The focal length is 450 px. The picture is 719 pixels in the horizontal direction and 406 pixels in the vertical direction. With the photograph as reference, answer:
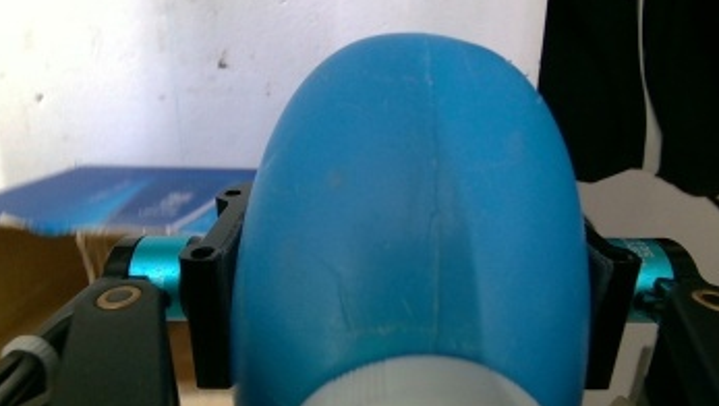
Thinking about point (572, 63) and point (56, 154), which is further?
point (572, 63)

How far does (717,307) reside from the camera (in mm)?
72

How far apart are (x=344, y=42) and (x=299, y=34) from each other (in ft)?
0.121

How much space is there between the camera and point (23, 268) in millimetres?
327

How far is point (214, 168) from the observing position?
37.9cm

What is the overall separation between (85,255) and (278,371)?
1.281 ft

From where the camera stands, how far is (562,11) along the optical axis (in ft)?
1.553

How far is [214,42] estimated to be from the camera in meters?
0.356

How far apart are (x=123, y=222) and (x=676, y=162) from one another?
53.1 cm

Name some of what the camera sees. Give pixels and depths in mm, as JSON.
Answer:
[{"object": "box", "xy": [34, 255], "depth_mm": 338}, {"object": "bottle", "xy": [407, 224], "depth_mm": 69}]

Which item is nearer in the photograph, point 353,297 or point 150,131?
point 353,297

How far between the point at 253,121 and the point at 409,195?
32.7cm

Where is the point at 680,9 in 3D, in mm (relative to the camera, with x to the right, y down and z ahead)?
(298, -180, 422)

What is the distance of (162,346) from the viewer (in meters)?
0.062

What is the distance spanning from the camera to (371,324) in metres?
0.064

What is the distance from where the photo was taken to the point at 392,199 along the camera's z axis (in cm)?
7.0

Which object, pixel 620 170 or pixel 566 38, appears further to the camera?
pixel 620 170

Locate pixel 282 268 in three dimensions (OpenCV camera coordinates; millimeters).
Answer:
(-12, 10, 69)
